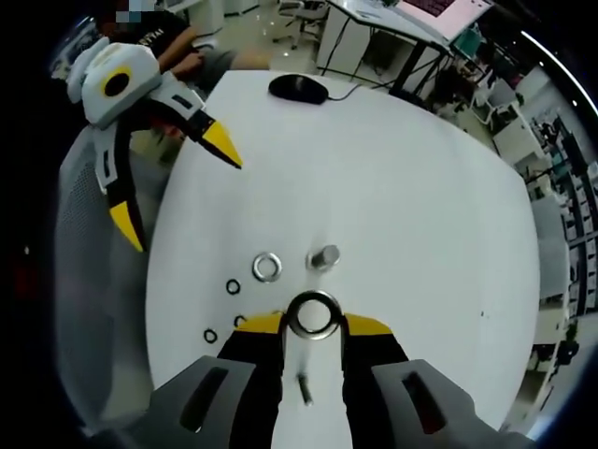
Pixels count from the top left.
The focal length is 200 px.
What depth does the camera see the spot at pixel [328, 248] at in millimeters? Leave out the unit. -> 177
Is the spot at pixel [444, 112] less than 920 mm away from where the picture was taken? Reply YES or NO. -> NO.
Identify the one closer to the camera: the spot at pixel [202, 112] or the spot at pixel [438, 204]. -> spot at pixel [202, 112]
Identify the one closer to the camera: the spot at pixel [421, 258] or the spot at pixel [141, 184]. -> spot at pixel [141, 184]
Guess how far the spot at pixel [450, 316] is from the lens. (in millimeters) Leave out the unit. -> 245
